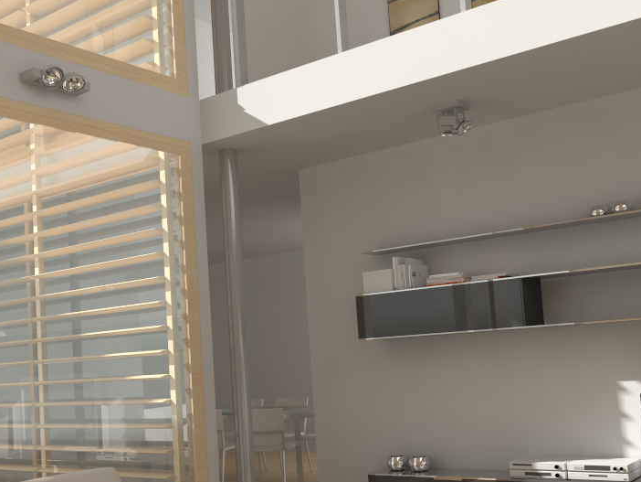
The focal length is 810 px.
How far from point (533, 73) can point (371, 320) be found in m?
1.94

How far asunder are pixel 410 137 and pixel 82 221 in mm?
2283

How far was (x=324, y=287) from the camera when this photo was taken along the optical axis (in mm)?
6064

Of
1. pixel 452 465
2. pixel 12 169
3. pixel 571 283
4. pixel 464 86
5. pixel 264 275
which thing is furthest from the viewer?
pixel 264 275

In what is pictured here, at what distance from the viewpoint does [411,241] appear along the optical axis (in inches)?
222

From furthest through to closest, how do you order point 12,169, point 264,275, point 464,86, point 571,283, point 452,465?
point 264,275
point 452,465
point 571,283
point 464,86
point 12,169

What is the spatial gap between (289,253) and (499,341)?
6.19m

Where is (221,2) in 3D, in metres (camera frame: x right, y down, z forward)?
(-0.68, -1.64, 5.67)

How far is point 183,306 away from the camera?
16.6 feet

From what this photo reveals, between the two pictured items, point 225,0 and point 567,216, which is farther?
point 225,0

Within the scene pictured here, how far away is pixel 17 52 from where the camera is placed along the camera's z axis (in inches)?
171

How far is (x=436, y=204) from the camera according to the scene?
219 inches

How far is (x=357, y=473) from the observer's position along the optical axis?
18.9 ft

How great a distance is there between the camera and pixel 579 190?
4.97m

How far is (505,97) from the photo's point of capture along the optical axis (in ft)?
15.8

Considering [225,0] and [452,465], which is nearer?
[452,465]

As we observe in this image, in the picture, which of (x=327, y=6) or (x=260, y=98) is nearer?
(x=260, y=98)

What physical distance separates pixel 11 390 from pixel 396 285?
2.52 meters

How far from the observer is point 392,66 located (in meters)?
4.53

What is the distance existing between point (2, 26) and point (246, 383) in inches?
102

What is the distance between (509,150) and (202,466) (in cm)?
280

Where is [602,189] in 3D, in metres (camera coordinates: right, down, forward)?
(1.69, -0.30, 4.89)

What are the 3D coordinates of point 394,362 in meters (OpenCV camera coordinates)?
(0.52, 0.85, 5.66)
